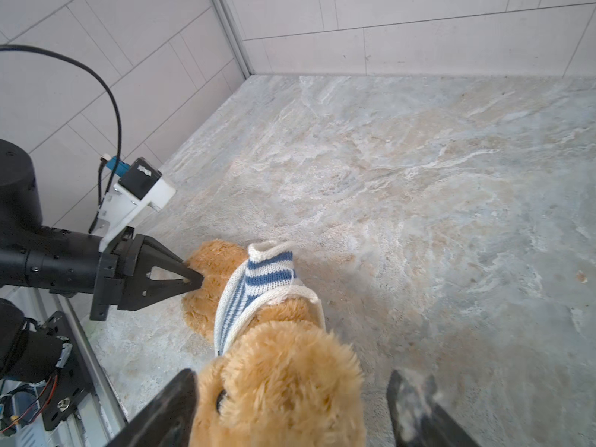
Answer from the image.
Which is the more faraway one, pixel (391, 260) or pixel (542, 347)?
pixel (391, 260)
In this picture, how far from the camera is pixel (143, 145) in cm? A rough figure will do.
67 cm
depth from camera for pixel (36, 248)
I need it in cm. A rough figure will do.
22 cm
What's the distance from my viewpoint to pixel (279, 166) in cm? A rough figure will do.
49 cm
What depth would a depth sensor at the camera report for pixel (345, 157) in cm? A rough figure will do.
45 cm
